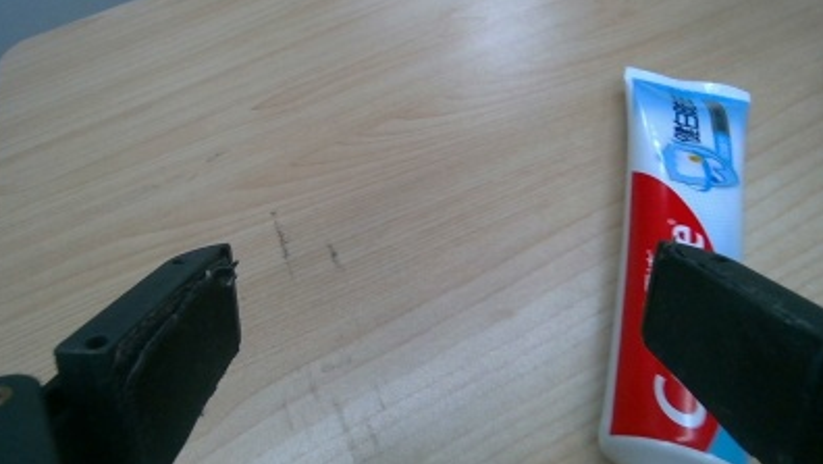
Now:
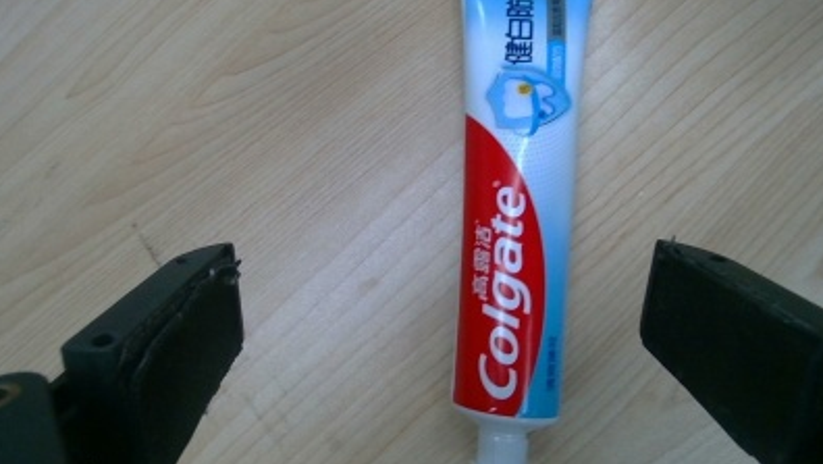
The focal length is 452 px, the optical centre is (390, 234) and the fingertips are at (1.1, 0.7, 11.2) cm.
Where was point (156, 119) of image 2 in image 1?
[325, 137]
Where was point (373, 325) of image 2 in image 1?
[502, 354]
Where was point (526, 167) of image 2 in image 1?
[702, 214]
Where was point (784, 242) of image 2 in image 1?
out of view
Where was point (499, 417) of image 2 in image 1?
[683, 448]
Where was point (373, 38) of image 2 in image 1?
[537, 117]
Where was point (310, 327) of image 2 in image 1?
[429, 343]
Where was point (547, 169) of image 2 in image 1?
[723, 222]
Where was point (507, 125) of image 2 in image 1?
[680, 179]
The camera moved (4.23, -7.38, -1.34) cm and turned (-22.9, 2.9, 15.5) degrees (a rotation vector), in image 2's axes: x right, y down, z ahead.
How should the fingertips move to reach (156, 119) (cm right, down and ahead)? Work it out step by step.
Match in image 1: (325, 137)
Lens distortion: small
Without the rotation = (325, 137) rotated by (22.9, -2.9, -15.5) degrees = (231, -51)
Shift in y = -51 - 119 = -170 px
Pixels from centre = -51 - 234 = -285 px
Depth = (focal length · move down - pixels from centre · move ahead) / shift = (452 · (-7.38) - (-285) · (-1.34)) / (-170) = (-3335.76 - 381.9) / (-170) = -3717.66 / (-170) = 21.9 cm
Right of the camera = (x - centre x) · depth / focal length = (156 - 390) · 21.9 / 452 = -11.3 cm
Down from the camera = (y - centre y) · depth / focal length = (119 - 234) · 21.9 / 452 = -5.6 cm
From the fingertips = (right, down, depth) - fingertips = (-11.3, -5.6, 21.9) - (1.1, 0.7, 11.2) = (-12.4, -6.3, 10.7) cm
Between the fingers? no
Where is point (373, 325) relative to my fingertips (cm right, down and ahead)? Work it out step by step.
Match in image 1: (502, 354)
Lens distortion: small
Without the rotation = (502, 354) rotated by (22.9, -2.9, -15.5) degrees = (480, 142)
Shift in y = 142 - 325 = -183 px
Pixels from centre = 142 - 234 = -92 px
Depth = (focal length · move down - pixels from centre · move ahead) / shift = (452 · (-7.38) - (-92) · (-1.34)) / (-183) = (-3335.76 - 123.28) / (-183) = -3459.04 / (-183) = 18.9 cm
Right of the camera = (x - centre x) · depth / focal length = (373 - 390) · 18.9 / 452 = -0.7 cm
Down from the camera = (y - centre y) · depth / focal length = (325 - 234) · 18.9 / 452 = 3.8 cm
From the fingertips = (right, down, depth) - fingertips = (-0.7, 3.8, 18.9) - (1.1, 0.7, 11.2) = (-1.8, 3.1, 7.7) cm
Between the fingers? no
